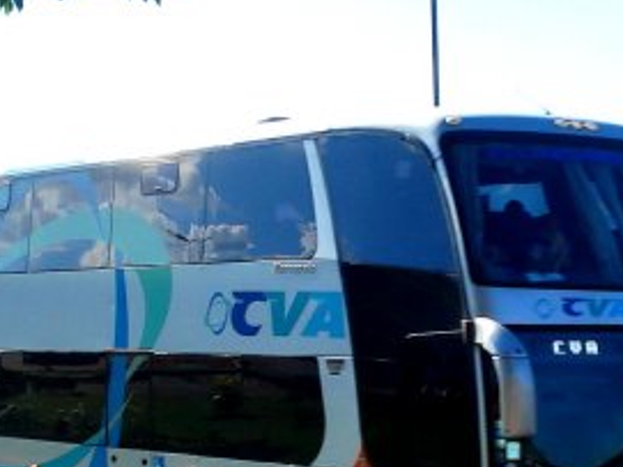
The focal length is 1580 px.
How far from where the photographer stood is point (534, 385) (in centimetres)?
1017

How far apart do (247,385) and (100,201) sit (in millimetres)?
2884

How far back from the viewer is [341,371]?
11.7 m

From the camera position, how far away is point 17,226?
51.6 feet

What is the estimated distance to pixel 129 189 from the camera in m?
14.3

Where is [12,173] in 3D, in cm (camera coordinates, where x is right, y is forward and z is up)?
(-299, 1590, 60)

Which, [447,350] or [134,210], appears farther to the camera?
[134,210]

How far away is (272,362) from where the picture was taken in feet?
40.7

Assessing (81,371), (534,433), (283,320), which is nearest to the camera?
(534,433)

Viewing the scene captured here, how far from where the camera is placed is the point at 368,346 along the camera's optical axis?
1148 cm

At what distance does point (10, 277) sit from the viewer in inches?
622

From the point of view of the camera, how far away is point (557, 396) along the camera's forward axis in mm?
10442

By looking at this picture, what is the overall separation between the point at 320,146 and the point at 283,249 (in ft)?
2.87

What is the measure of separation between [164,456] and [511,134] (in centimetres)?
443

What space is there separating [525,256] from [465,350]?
81cm

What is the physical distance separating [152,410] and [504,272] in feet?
14.2

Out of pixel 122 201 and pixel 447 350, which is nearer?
pixel 447 350

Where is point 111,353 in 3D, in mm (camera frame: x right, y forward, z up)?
(-1800, 14278, -1077)

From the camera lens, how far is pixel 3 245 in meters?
15.9

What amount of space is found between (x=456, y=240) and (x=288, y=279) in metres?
2.00

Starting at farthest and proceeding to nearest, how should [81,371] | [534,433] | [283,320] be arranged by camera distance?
1. [81,371]
2. [283,320]
3. [534,433]

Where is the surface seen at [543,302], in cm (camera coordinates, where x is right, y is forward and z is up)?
(156, 1059, -46)
